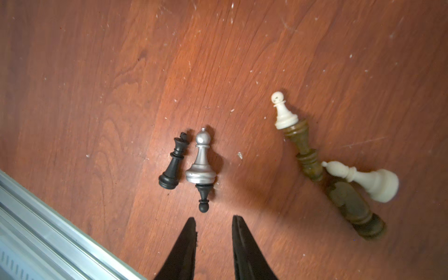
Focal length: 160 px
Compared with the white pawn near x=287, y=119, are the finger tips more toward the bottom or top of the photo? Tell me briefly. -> The finger tips are closer to the bottom edge than the white pawn near x=287, y=119.
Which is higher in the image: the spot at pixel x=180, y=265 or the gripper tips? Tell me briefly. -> In the image, the gripper tips appear higher than the spot at pixel x=180, y=265.
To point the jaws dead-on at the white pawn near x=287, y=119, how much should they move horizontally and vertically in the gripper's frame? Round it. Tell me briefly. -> 5 cm right and 5 cm up, roughly.
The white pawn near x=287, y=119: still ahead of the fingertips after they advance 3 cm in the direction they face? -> Yes.
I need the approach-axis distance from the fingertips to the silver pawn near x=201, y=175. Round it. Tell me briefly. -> Around 4 cm forward.
